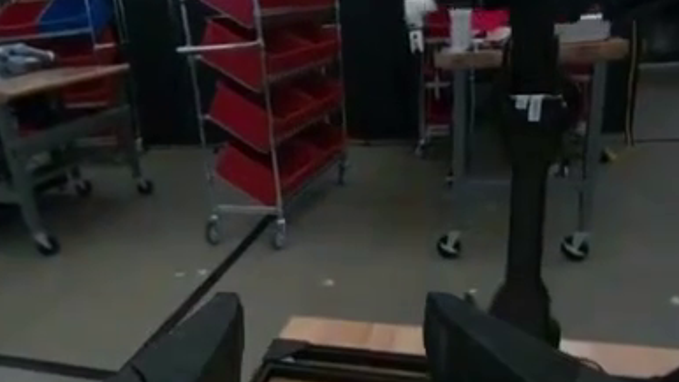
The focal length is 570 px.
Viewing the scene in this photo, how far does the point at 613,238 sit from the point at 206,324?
3.114m

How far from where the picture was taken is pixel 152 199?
4.035 metres

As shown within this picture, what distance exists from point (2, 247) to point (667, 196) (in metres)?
3.954

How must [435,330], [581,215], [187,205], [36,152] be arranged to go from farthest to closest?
1. [187,205]
2. [36,152]
3. [581,215]
4. [435,330]

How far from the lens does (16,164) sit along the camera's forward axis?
10.312 feet

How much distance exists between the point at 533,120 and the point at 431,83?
373.9 centimetres

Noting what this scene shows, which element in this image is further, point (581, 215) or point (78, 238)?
point (78, 238)

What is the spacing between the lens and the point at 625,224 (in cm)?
303.7

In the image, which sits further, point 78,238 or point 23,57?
point 23,57

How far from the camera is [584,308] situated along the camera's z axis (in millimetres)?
2294

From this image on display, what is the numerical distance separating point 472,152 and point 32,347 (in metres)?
2.736

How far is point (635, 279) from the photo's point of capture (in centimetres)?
249.4

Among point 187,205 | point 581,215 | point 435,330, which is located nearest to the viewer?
point 435,330

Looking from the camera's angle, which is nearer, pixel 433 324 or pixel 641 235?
pixel 433 324

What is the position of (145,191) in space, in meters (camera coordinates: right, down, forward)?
(-1.455, 0.000, 4.137)

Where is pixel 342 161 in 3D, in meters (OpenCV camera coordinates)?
(0.005, -0.201, 3.953)

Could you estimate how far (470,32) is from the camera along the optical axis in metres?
2.560

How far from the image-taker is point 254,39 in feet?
9.437

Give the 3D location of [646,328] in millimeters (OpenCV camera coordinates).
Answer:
(1109, 502, 2140)

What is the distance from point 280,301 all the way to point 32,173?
200.3 cm

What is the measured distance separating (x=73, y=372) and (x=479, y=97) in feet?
8.645

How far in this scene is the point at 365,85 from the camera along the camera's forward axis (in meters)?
4.664

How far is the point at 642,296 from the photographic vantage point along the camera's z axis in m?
2.353
